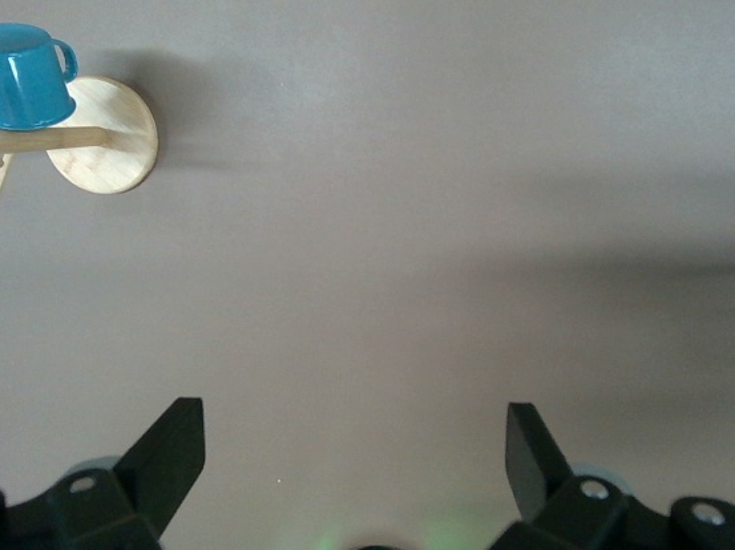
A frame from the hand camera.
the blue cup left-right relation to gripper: left
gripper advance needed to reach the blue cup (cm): 27.9
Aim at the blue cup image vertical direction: up
